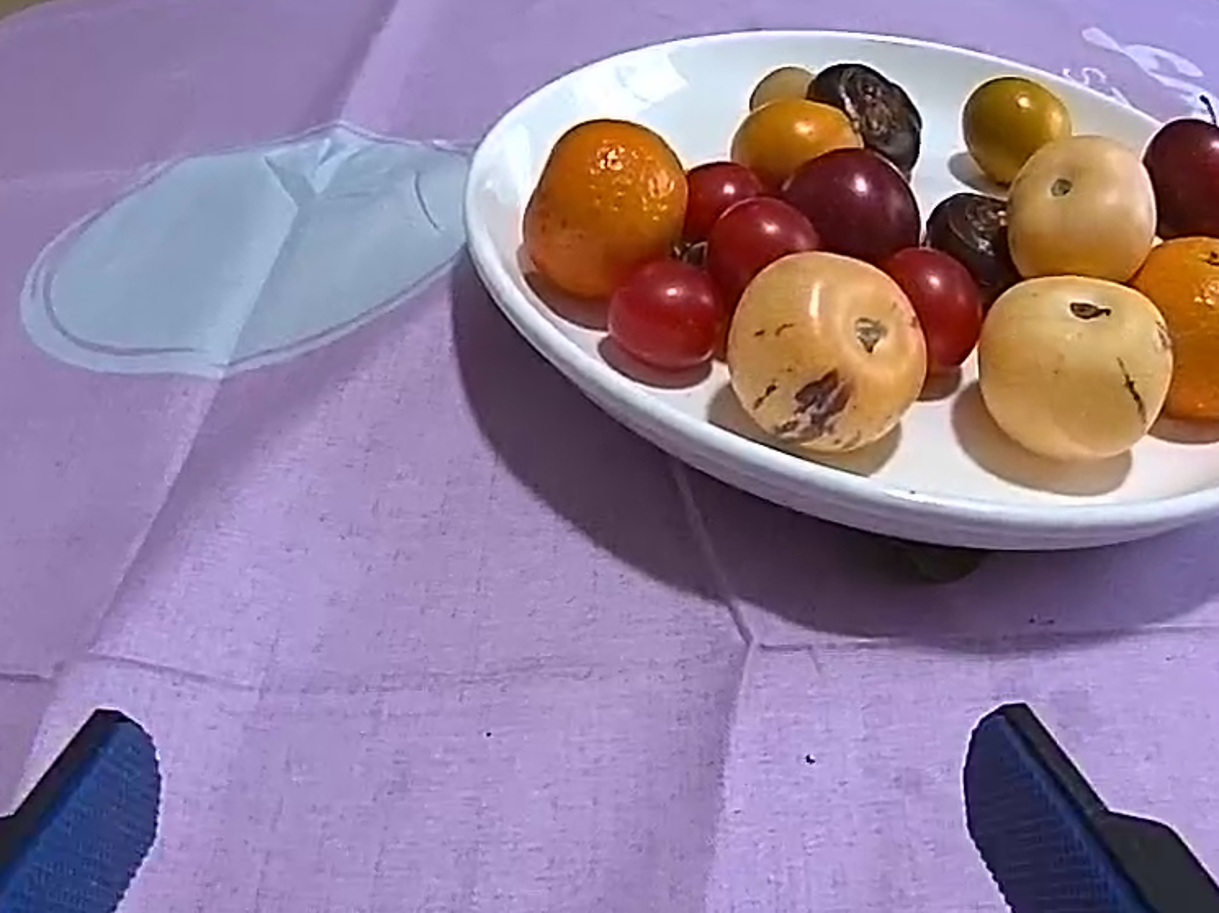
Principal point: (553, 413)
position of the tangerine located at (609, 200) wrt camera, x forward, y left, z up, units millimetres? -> (244, -11, 58)
